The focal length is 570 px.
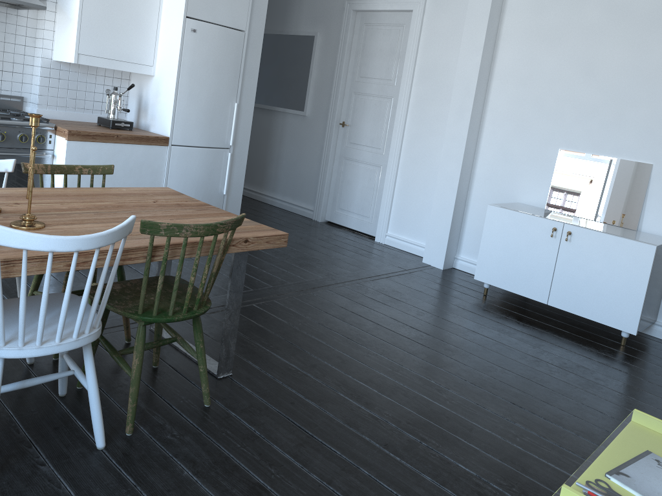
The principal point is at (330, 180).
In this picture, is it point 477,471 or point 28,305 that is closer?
point 28,305

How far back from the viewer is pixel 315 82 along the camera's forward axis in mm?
6519

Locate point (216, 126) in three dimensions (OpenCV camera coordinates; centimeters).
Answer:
(-95, -45, 472)

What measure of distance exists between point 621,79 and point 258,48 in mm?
2949

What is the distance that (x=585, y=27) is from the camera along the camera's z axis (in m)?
4.52

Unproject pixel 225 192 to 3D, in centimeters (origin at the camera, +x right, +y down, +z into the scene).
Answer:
(-91, 11, 490)

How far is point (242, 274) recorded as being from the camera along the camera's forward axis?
8.51 ft

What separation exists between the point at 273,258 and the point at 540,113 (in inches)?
99.5

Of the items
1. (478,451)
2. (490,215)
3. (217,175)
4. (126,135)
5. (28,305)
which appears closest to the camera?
(28,305)

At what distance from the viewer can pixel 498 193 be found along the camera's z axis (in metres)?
5.01

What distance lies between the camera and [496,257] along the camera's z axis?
4.42 m

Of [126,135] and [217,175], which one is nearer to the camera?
[126,135]

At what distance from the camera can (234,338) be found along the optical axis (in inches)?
104

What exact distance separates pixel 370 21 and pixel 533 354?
3.86 metres

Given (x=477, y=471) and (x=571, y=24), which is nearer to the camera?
(x=477, y=471)

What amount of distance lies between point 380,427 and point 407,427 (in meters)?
0.12

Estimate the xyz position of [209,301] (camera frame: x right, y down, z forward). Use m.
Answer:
(-0.50, 0.50, 2.34)

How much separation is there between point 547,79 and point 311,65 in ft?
9.00

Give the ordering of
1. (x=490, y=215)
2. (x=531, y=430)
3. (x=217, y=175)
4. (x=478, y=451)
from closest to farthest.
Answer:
(x=478, y=451) → (x=531, y=430) → (x=490, y=215) → (x=217, y=175)

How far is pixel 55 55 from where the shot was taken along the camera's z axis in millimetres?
4335

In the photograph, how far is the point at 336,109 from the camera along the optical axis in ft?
20.5

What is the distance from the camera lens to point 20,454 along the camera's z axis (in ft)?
6.28

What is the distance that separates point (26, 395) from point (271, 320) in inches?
55.7
